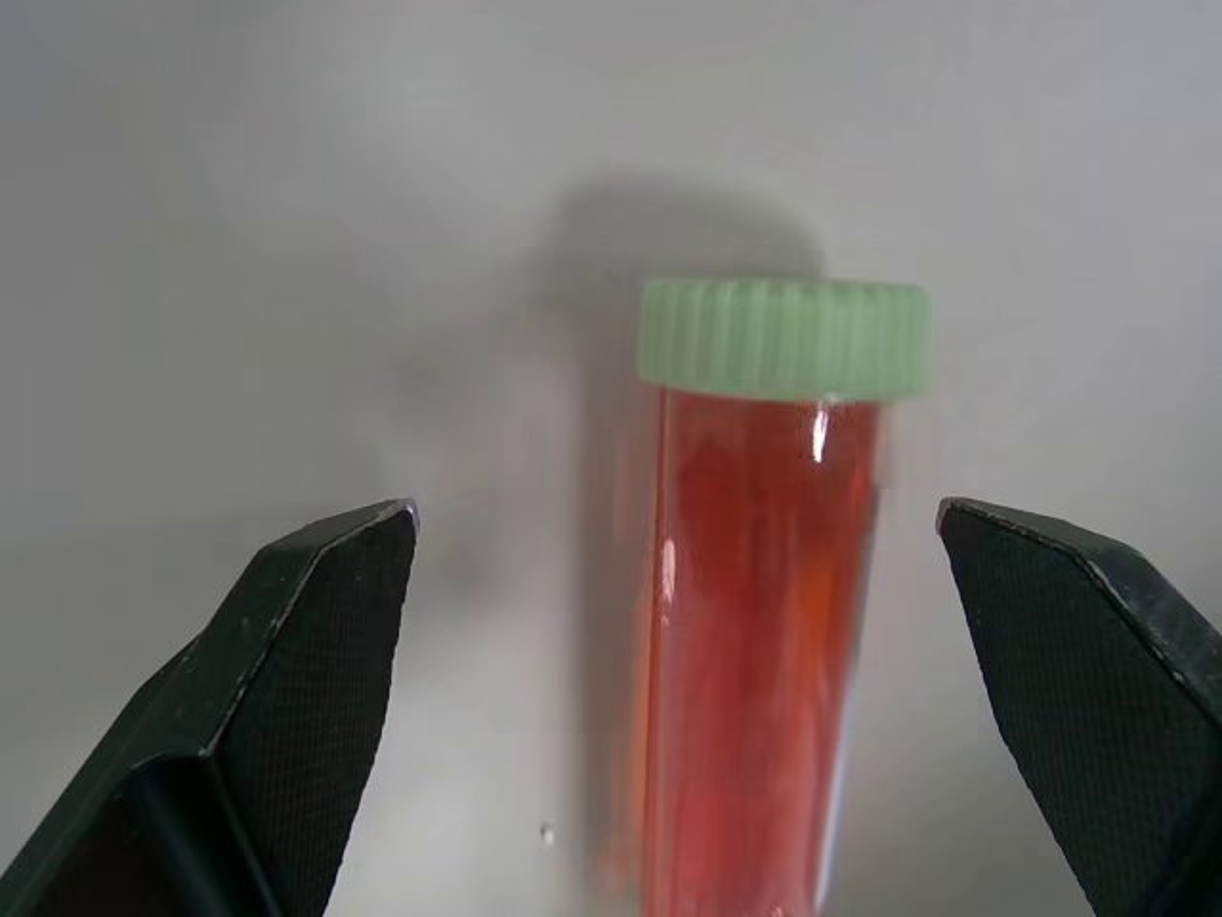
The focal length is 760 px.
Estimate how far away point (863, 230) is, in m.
0.108
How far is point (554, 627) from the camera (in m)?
0.121
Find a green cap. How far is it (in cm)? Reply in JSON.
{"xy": [766, 339], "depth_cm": 8.8}
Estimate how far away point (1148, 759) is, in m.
0.063
